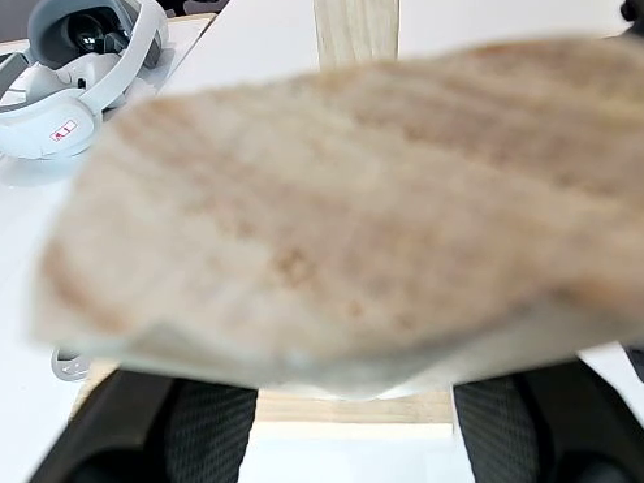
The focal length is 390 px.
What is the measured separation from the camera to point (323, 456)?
8.68 inches

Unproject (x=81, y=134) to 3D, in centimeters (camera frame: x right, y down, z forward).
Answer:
(-27.2, -12.0, 47.3)

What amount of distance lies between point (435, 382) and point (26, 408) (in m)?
0.328

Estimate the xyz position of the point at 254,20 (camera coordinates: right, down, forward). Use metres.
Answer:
(-0.095, -0.313, 0.578)

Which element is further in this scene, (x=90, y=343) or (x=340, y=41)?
(x=340, y=41)

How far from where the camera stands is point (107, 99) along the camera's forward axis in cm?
48.4

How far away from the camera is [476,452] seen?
0.250ft

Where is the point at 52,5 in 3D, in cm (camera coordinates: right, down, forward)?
(-32.7, -28.6, 51.1)

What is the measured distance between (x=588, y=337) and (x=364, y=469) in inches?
7.55

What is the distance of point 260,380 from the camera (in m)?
0.061

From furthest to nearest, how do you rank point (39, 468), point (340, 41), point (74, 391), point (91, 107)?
point (91, 107) → point (74, 391) → point (340, 41) → point (39, 468)

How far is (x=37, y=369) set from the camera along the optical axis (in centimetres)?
30.1

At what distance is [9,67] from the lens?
1.610ft

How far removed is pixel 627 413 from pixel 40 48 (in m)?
0.656

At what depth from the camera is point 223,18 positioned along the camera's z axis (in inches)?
23.70

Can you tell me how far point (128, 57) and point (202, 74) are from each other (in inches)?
3.25

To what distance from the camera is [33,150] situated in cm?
46.5

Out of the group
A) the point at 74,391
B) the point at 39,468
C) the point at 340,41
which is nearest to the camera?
the point at 39,468

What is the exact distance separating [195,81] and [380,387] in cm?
52.9

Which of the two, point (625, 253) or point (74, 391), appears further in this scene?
point (74, 391)

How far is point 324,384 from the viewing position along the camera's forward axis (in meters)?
0.060

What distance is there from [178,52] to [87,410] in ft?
1.985
